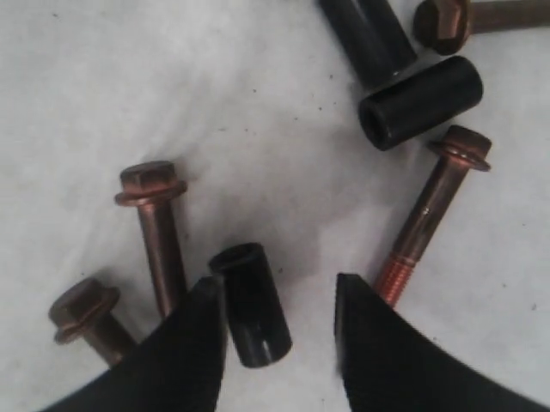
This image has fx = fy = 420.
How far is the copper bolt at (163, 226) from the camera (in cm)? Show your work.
Physical span ≈ 3.6 cm
Edges: (139, 165), (184, 277)
Span in pixels = √((184 - 139)² + (277 - 165)²) = 121 px
Distance = focal length × physical span / span in pixels = 420 × 3.6 / 121 = 12.5 cm
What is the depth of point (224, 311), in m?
0.11
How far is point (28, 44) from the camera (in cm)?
11.8
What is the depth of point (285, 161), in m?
0.14
